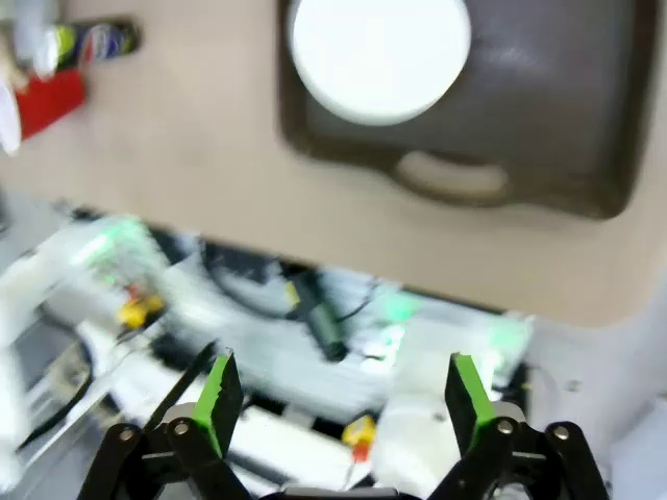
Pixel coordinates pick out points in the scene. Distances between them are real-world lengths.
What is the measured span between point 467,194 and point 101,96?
0.44m

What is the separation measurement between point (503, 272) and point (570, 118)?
5.96 inches

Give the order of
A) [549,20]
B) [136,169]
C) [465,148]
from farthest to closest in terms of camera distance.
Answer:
[136,169] > [465,148] > [549,20]

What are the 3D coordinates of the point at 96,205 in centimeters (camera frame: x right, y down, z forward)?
(-37.3, -8.3, 50.2)

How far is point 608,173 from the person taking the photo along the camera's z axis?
0.24 m

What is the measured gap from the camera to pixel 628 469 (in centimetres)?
128.9

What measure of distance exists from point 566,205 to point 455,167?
9.5cm

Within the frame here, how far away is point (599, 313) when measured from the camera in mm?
302

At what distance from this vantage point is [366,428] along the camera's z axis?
2.373ft

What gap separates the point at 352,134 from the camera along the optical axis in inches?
12.06

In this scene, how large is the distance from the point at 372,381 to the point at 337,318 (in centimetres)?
15.4

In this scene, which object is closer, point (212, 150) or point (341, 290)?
point (212, 150)

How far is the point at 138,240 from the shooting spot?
0.74 metres

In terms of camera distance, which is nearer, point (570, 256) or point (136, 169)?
point (570, 256)

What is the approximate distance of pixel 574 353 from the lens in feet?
4.43

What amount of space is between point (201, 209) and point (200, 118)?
11.2cm

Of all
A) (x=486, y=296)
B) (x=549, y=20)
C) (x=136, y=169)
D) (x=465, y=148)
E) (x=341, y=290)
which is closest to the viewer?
(x=549, y=20)

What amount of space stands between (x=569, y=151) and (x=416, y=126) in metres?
0.12

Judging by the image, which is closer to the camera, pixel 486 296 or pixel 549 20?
pixel 549 20

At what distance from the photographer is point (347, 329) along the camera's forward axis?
0.64 m

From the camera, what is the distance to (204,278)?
0.71m

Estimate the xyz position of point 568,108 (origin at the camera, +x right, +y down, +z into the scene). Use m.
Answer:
(0.175, -0.113, 0.229)

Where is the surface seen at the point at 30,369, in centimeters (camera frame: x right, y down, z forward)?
(-360.1, 130.6, 326.5)
